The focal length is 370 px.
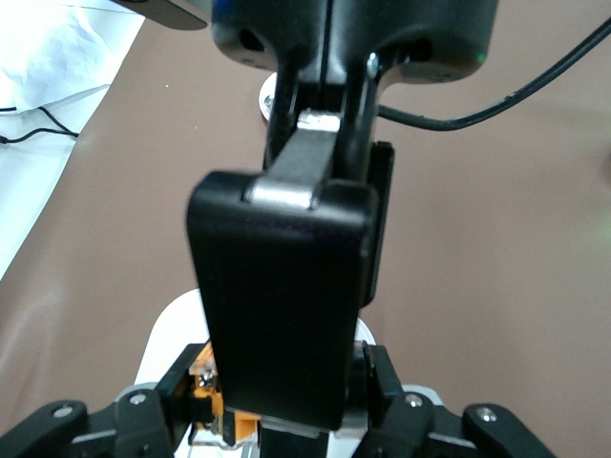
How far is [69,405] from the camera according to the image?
106mm

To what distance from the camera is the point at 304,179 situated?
0.284ft

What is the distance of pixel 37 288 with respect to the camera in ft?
1.82

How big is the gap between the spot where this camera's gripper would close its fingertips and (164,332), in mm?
261

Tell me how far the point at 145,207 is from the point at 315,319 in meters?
0.59

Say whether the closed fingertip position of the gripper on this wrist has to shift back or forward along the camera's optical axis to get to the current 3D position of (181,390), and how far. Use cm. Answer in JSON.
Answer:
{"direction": "back", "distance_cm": 3.7}

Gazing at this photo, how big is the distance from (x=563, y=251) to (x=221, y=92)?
26.20 inches

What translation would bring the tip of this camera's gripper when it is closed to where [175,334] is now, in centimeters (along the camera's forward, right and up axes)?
(21.7, -12.7, -4.3)

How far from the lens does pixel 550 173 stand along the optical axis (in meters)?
0.64

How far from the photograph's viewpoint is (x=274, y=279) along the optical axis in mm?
89

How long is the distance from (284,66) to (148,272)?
0.53m

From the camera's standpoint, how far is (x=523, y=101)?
2.328 feet

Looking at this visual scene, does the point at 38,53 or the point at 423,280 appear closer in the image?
the point at 423,280

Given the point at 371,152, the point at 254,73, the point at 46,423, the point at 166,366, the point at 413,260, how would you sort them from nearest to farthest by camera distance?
the point at 46,423 → the point at 371,152 → the point at 166,366 → the point at 413,260 → the point at 254,73

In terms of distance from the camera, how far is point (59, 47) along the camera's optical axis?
78.2 centimetres

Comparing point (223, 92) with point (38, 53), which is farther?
point (38, 53)

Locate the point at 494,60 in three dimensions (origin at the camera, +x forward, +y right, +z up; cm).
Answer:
(75.9, 38.4, 35.7)

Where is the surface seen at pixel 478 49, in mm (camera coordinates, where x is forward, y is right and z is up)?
(105, 49, 53)

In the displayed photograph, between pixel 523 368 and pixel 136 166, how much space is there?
0.69 metres

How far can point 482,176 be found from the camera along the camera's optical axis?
0.64 m

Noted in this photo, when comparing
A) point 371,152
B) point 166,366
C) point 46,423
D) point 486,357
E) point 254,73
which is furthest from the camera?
point 254,73

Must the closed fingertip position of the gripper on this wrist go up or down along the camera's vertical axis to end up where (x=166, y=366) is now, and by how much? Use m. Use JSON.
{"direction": "down", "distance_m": 0.071}

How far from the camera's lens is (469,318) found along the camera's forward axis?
0.53 metres

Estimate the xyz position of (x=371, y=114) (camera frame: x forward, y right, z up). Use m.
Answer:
(0.109, 0.019, 0.035)

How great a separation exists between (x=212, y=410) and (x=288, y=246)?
0.259 ft

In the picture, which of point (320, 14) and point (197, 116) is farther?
point (197, 116)

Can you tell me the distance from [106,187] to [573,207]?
79.0 centimetres
